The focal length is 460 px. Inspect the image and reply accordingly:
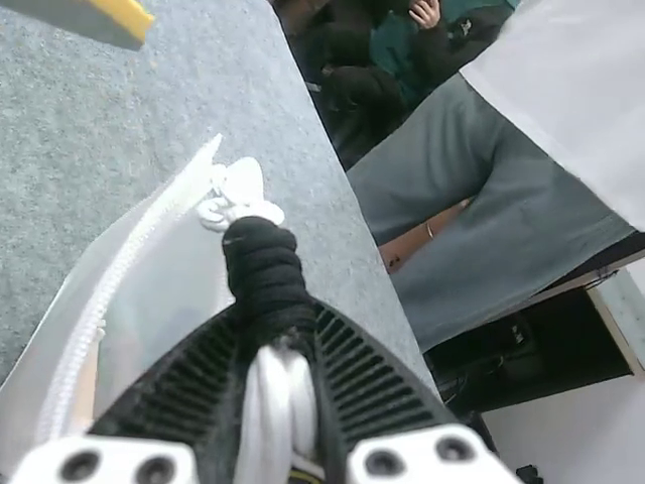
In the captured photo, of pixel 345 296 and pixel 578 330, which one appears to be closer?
pixel 345 296

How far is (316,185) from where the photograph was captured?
0.584 m

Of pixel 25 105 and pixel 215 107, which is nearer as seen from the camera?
pixel 25 105

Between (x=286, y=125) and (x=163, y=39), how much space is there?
0.573 feet

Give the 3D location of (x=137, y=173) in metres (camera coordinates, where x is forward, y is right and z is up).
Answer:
(0.410, -0.160, 0.056)

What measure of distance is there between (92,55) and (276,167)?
0.217 m

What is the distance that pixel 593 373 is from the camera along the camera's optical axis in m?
1.471

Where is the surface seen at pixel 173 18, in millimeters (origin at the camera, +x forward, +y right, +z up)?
(558, -174, 264)

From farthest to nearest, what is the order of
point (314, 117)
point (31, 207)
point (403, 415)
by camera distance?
1. point (314, 117)
2. point (31, 207)
3. point (403, 415)

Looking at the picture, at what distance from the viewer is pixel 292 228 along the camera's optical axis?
0.510 metres

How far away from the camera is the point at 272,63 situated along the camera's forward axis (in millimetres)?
661

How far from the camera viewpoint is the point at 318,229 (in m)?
0.541

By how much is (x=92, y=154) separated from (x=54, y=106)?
0.169 feet

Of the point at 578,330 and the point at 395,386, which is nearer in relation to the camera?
the point at 395,386

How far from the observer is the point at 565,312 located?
1.520 meters

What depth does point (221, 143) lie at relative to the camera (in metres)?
0.503

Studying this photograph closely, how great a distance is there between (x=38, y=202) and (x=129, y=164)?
0.290 ft

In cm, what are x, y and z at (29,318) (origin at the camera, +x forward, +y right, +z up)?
(29.7, -18.6, -5.2)

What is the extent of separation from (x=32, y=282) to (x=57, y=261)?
2.3 centimetres

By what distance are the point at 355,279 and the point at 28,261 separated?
0.331 meters

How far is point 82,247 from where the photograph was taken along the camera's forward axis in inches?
13.52

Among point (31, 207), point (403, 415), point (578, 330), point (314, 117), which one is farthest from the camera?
point (578, 330)

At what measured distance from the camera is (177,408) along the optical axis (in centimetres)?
8.6
